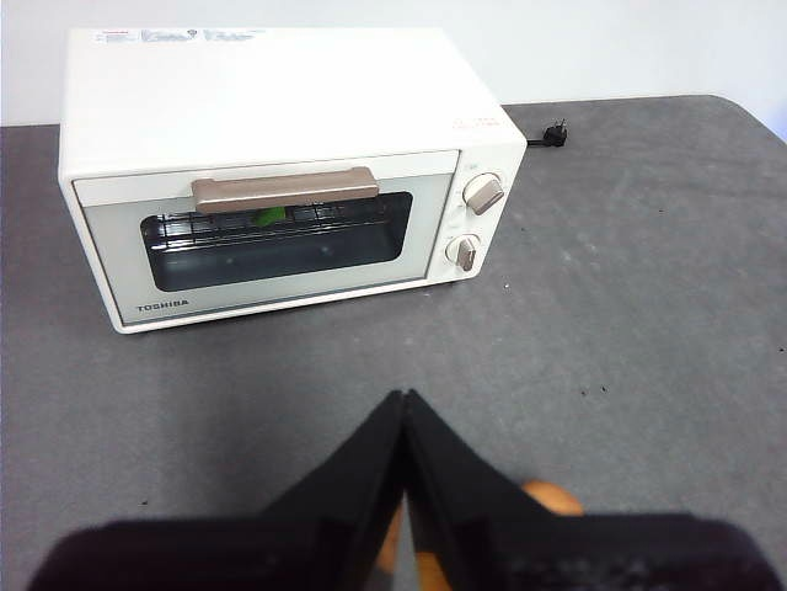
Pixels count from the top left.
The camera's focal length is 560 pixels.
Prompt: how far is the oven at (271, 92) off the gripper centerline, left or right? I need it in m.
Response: left 0.111 meters

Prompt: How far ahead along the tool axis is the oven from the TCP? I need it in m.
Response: 0.393 meters

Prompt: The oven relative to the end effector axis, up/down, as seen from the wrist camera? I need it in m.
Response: up 0.066 meters

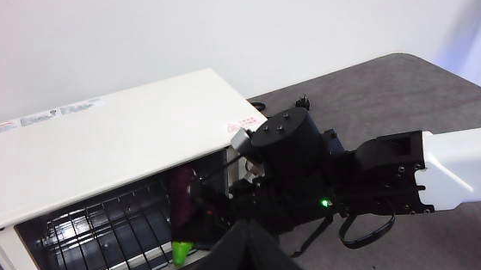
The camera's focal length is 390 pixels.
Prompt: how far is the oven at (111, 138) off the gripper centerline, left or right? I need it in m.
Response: left 0.179 meters

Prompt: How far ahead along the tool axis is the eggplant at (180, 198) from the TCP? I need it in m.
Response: 0.391 meters

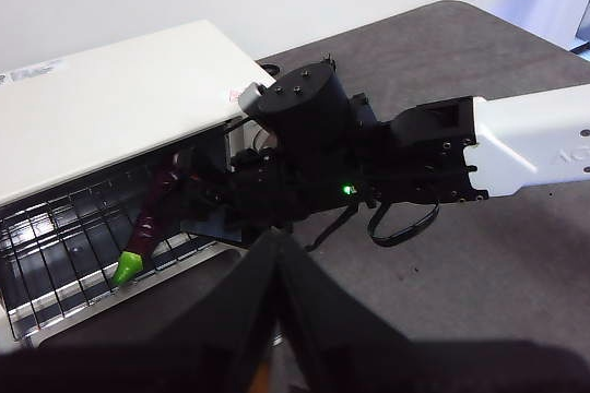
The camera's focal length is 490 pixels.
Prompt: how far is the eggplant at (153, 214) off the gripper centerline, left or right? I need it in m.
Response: left 0.129 meters

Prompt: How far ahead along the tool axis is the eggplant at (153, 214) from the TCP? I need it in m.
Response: 0.356 meters

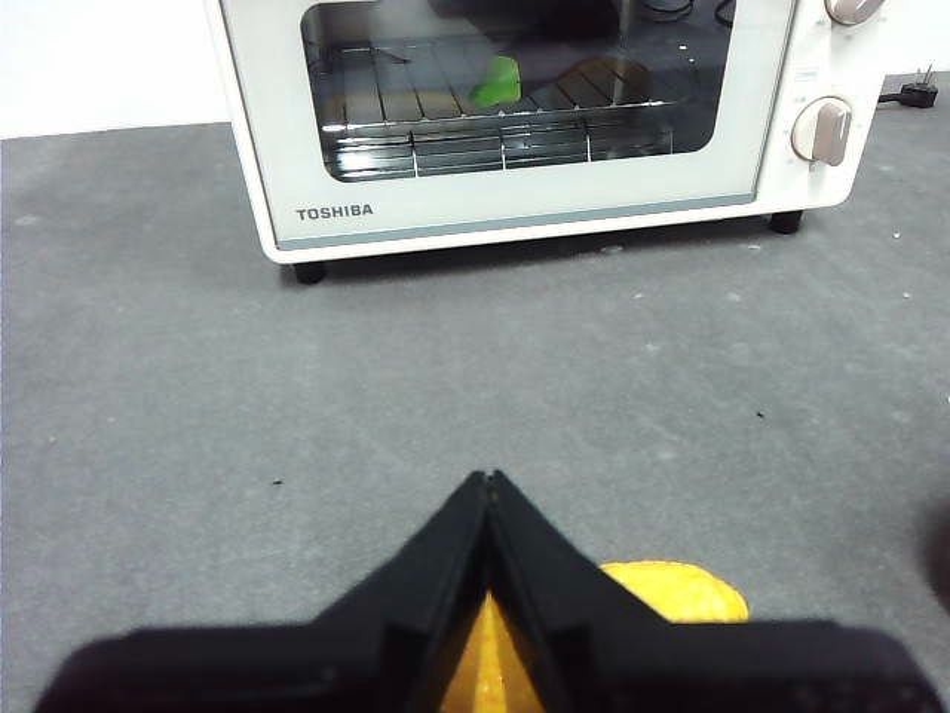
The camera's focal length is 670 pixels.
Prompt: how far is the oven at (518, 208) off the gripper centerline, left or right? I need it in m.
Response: right 0.018 meters

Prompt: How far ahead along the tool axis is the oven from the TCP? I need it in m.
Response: 0.300 meters

